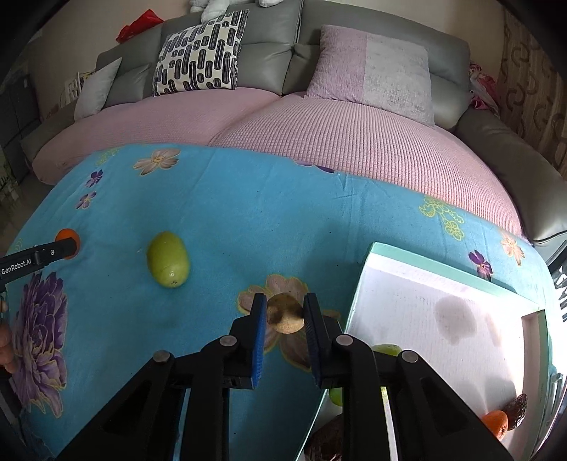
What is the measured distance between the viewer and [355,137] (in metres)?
0.353

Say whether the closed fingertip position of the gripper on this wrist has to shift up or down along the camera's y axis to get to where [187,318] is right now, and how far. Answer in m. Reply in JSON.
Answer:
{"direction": "down", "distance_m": 0.023}

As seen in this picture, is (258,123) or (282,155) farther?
(258,123)

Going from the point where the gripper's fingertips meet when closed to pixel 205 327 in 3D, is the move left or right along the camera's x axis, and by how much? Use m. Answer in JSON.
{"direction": "left", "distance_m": 0.061}

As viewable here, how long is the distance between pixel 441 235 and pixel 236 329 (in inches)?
10.01

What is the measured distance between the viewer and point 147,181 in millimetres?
262

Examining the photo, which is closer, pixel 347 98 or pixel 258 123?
pixel 258 123

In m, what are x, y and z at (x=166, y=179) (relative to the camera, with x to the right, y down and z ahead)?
(-0.163, -0.090, 0.263)

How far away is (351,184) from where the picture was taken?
0.263 metres

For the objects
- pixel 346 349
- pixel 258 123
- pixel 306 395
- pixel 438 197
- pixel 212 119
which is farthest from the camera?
pixel 212 119

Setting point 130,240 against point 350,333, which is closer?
point 350,333

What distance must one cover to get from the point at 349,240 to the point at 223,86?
0.734m

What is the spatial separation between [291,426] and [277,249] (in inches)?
5.89

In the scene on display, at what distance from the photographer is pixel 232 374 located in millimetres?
67

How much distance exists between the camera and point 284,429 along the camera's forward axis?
10.5 cm

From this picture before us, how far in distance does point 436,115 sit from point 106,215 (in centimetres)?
99.3

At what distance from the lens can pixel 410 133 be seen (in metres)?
0.389

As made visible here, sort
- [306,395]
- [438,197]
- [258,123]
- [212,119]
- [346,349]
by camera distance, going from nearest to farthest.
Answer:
[346,349] → [306,395] → [438,197] → [258,123] → [212,119]

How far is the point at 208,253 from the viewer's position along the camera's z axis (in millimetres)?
194

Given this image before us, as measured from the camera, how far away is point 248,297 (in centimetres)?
17.0

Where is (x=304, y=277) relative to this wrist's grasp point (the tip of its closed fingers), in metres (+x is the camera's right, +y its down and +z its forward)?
(0.018, -0.008, 0.054)

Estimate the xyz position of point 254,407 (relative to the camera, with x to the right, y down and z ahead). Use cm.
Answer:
(-1.9, 11.0, 11.6)

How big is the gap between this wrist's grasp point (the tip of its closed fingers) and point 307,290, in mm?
51

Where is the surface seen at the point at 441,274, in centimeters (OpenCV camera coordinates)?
(14.4, 2.8, 15.8)

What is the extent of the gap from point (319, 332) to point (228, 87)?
81.7cm

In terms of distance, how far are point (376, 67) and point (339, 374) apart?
2.383ft

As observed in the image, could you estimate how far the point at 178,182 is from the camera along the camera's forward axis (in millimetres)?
258
